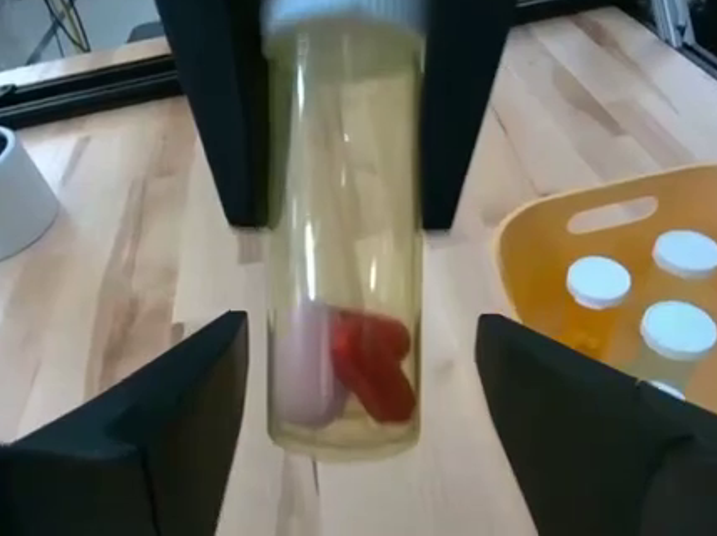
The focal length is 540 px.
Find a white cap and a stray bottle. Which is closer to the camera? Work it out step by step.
White cap: pixel (681, 333), depth: about 21.8 cm
Stray bottle: pixel (341, 10), depth: about 6.7 cm
Comparison: 6.7 < 21.8
Closer: stray bottle
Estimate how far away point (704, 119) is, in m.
0.406
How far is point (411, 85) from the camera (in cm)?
7.1
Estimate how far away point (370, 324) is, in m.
0.071
